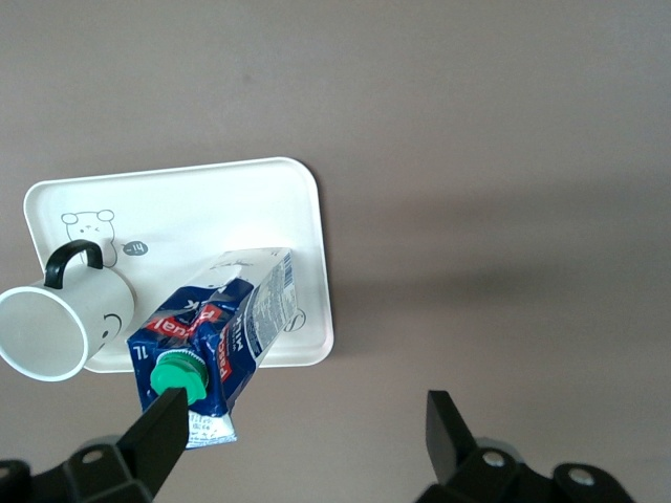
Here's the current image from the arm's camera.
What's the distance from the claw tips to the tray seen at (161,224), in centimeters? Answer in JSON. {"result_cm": 31.7}
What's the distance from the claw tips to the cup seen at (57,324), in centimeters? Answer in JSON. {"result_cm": 39.0}
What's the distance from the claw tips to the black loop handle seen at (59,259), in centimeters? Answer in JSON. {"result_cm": 31.4}
